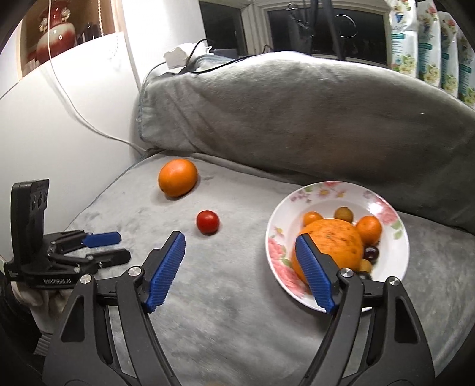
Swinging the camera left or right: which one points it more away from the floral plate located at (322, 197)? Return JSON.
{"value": "left"}

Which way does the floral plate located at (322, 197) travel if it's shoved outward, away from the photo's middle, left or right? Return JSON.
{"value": "right"}

